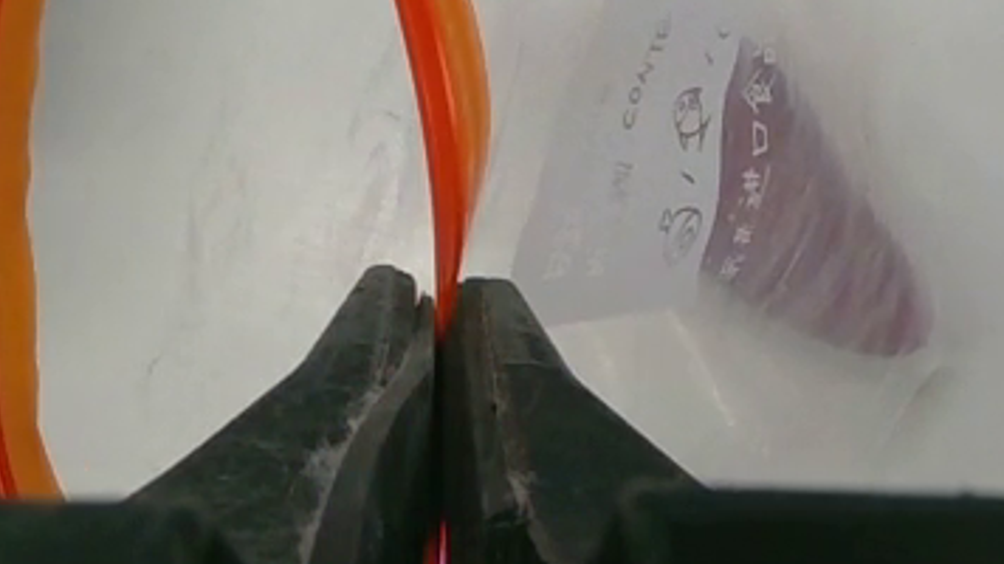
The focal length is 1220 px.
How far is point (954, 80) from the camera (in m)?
0.366
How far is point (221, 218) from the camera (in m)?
0.400
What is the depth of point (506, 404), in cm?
10.2
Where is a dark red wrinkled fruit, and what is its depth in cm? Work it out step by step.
Position in the image: (805, 260)
Opposite edges: (705, 279), (851, 182)
Size in the image = √((851 − 705)² + (279 − 182)²) = 175 px
True size ≈ 5.3 cm
Distance = focal length × true size ÷ size in the image = 1220 × 5.3 ÷ 175 = 36.9 cm
